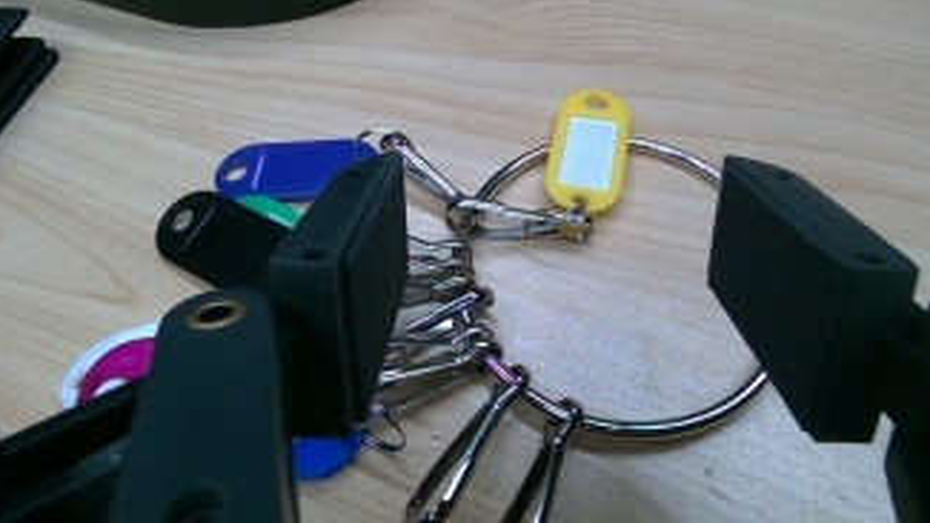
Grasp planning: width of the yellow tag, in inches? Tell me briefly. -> Around 0.8 inches, I'd say.
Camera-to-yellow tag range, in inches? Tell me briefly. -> Looks like 6.9 inches.
